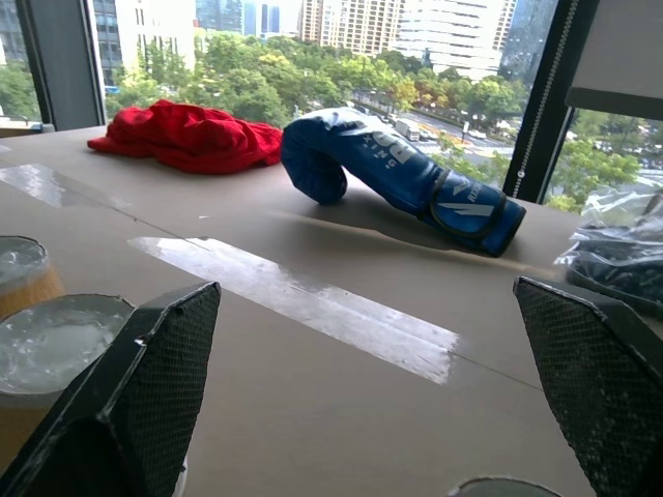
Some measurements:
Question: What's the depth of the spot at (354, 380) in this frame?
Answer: 24.3 centimetres.

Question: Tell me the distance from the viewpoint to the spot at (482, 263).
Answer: 37.8 centimetres.

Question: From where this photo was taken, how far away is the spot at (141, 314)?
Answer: 7.5 centimetres.

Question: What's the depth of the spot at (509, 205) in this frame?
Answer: 39.7 centimetres.

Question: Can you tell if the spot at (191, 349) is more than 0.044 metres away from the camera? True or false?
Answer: True.

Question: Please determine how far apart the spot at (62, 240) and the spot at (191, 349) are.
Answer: 34.9 centimetres.

